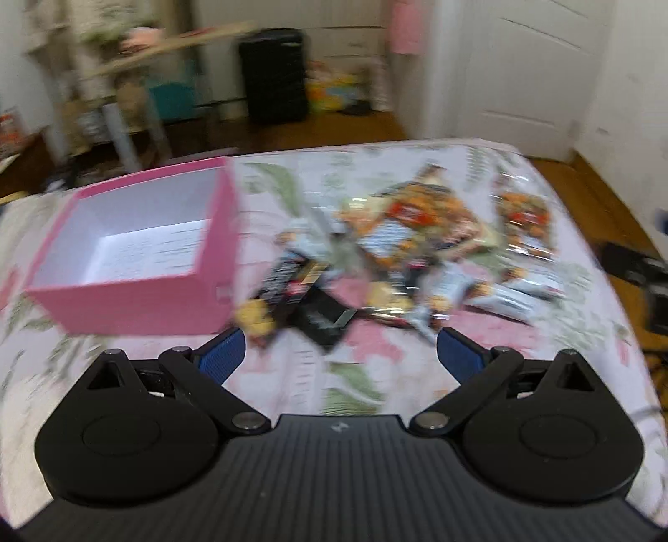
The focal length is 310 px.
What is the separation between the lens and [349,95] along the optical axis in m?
1.691

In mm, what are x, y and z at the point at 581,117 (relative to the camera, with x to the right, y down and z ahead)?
(1367, -784, 1201)

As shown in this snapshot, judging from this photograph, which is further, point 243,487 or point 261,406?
point 261,406

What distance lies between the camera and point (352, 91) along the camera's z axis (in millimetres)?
1690

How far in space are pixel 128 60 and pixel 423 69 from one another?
1.197 meters

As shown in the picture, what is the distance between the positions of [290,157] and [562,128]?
1.592 m

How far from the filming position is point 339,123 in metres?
1.613

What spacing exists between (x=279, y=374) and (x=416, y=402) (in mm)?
143

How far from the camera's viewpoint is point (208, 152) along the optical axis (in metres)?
1.357

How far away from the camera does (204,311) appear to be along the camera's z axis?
0.987 ft

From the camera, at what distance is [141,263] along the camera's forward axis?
1.344 ft

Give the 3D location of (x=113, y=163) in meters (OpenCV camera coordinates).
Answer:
(-1.282, -0.542, 1.389)

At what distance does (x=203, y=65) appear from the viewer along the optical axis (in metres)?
1.345

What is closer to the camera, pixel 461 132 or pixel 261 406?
pixel 261 406

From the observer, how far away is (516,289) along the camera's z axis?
1.131ft

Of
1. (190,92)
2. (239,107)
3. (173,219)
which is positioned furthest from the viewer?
(239,107)

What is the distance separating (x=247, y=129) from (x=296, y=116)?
0.281 m

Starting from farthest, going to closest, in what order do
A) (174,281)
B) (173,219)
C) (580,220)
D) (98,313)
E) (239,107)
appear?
1. (239,107)
2. (580,220)
3. (173,219)
4. (98,313)
5. (174,281)

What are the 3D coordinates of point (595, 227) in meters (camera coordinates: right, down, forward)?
(1.246, -0.143, 1.113)

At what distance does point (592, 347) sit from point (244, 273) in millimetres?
475

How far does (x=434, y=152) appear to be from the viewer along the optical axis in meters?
0.574

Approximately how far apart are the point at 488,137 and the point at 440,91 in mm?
377

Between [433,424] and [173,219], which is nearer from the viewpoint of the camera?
[433,424]
